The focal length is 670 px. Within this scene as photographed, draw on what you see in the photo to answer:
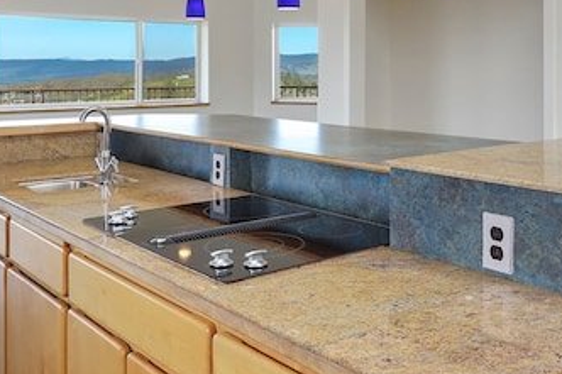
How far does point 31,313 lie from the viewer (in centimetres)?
218

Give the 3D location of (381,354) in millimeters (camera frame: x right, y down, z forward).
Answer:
(153, 250, 1022)

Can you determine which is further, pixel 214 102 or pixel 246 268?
pixel 214 102

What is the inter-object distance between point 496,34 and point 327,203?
9.55 feet

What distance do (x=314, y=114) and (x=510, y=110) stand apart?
18.8 feet

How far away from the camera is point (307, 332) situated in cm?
113

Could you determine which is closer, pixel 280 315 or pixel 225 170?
pixel 280 315

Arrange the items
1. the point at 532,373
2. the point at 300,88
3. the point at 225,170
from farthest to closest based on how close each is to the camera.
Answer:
the point at 300,88
the point at 225,170
the point at 532,373

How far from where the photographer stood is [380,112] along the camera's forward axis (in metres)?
4.89

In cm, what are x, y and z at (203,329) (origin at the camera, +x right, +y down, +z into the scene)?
(-14, 27, 136)

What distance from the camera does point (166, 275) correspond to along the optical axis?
1500 mm

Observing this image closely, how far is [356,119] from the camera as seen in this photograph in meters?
4.41

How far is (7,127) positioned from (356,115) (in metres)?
2.11

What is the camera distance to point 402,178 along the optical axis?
158cm

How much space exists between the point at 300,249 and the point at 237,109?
837 cm

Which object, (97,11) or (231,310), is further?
(97,11)

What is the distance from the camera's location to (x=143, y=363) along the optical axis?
160 centimetres

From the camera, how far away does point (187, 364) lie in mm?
1426

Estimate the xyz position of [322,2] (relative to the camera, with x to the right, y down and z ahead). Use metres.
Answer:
(0.28, -1.25, 4.43)

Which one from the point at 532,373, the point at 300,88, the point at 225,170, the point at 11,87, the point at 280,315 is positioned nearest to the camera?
the point at 532,373

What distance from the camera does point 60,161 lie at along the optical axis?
3.31 m

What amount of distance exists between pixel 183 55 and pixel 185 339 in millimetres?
8485

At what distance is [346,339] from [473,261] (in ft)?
1.48
